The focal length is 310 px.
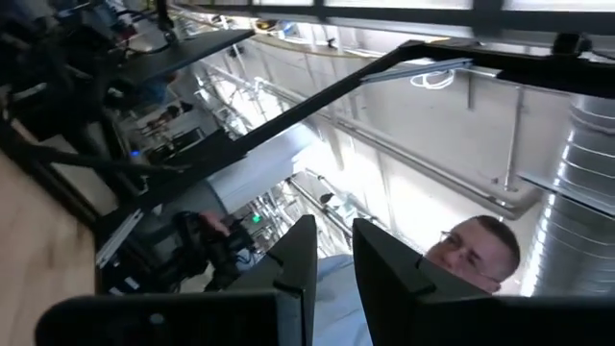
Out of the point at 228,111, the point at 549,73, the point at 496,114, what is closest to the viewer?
the point at 549,73

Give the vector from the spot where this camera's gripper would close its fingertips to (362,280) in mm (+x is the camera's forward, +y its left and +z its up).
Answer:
(-19, -5, -11)

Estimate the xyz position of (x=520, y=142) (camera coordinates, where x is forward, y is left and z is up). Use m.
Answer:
(1.670, -1.138, 0.179)

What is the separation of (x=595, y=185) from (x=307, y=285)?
1.606 meters

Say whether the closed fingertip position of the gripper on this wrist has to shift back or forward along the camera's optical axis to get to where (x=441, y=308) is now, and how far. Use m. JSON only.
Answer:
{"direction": "back", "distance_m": 0.059}

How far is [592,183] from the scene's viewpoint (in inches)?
47.97

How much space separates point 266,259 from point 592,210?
1.655 meters

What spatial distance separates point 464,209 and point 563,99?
104.5cm

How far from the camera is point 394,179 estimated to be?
3.068 m

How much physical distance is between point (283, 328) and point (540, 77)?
66.3cm

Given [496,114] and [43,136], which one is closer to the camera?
[43,136]

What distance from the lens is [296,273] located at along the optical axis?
0.066 metres

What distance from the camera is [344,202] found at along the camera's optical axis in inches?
161.41

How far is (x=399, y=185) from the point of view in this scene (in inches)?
119.81

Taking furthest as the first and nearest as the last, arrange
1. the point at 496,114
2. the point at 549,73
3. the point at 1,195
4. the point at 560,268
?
1. the point at 496,114
2. the point at 560,268
3. the point at 549,73
4. the point at 1,195

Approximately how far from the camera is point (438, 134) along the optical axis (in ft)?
7.405

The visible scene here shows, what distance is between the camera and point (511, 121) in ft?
5.526

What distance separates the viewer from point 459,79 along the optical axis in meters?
1.921

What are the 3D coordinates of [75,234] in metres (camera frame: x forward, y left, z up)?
(0.499, 0.381, -0.094)

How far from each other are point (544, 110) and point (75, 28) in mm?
1816

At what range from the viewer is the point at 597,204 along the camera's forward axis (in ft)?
4.023

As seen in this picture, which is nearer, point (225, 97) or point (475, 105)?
point (475, 105)

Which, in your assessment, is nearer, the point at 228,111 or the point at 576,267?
the point at 576,267

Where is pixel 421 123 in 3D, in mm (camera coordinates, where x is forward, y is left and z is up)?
(2381, -852, 401)

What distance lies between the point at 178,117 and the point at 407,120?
2513mm

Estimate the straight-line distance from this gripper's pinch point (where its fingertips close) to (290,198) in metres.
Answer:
4.135

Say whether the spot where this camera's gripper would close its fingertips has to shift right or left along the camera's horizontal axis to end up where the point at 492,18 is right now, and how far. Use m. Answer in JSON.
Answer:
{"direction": "right", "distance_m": 0.330}
